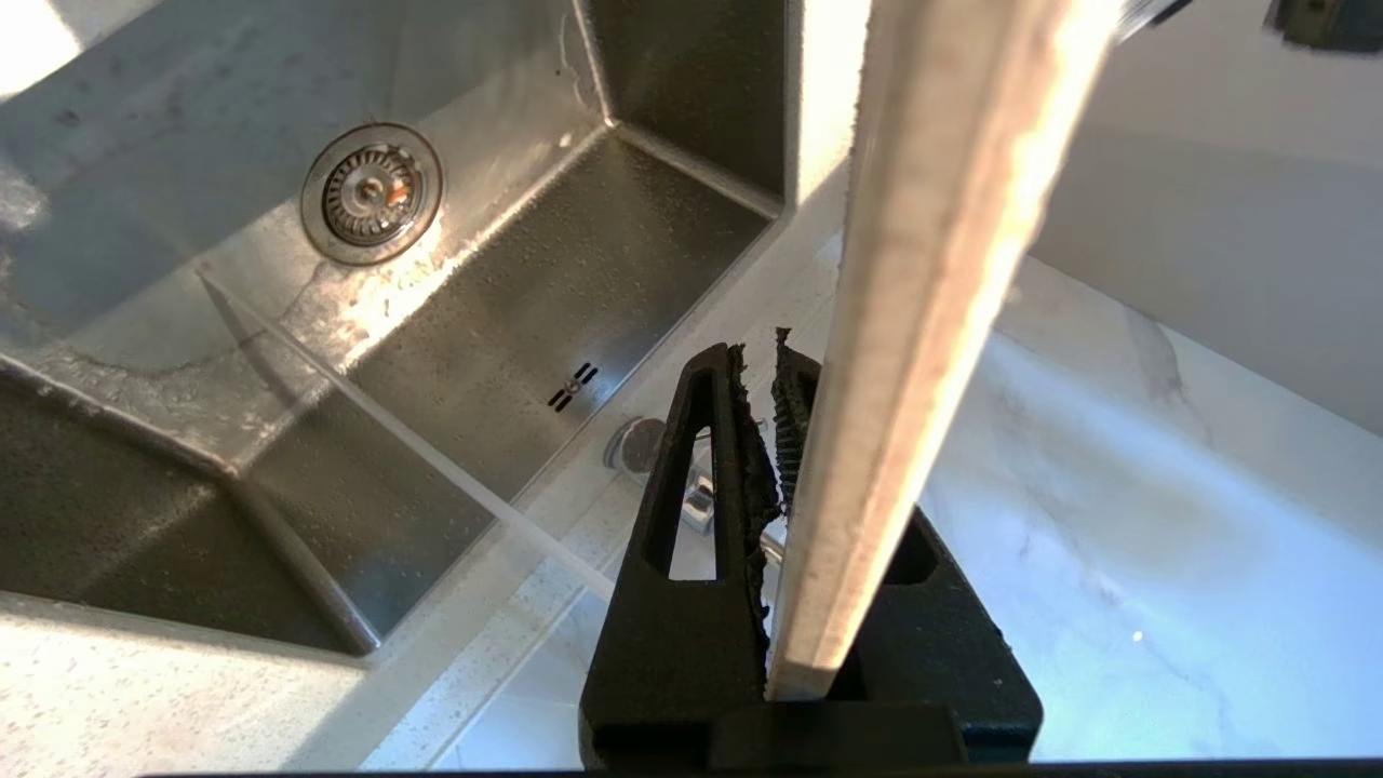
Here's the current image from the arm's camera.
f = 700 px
How far does the camera sit from the drain at (372, 190)?
1: 529 millimeters
2: 1909 millimeters
3: 1004 millimeters
1
How wide does the hand have to open to take the drain at (372, 190)?
1: 193 millimeters
2: 108 millimeters
2
